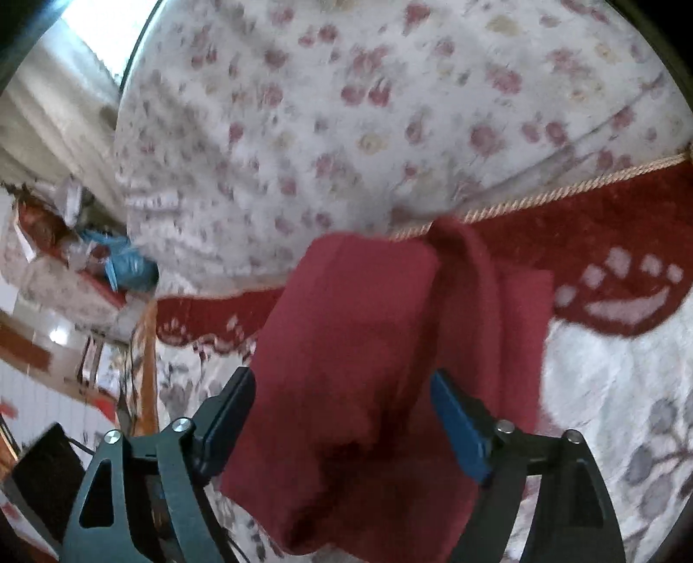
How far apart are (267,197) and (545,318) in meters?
0.329

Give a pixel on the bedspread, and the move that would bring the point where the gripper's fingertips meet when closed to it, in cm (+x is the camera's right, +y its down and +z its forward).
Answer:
[347,108], offset (0.4, -22.1, 8.2)

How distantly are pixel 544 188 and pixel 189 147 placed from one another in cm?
48.6

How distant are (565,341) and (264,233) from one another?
0.371 meters

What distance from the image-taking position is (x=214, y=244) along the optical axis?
1.478 ft

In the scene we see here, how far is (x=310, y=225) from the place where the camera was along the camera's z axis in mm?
320

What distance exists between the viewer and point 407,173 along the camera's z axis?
0.224 meters

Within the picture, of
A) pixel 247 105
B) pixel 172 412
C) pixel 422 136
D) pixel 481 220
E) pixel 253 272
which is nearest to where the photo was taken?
pixel 422 136

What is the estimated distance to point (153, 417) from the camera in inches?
18.43

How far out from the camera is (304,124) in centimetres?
23.9

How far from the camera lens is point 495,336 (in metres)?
0.133

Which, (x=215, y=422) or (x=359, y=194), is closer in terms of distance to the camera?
(x=215, y=422)

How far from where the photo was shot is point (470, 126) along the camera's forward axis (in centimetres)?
16.9

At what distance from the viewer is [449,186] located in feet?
0.704

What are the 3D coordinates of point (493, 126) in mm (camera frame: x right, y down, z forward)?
(124, -141, 158)

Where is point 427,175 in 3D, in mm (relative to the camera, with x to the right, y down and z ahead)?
(79, -113, 217)

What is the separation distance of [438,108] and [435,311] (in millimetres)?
171

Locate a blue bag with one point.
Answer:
(130,269)

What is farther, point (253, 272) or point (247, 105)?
point (253, 272)
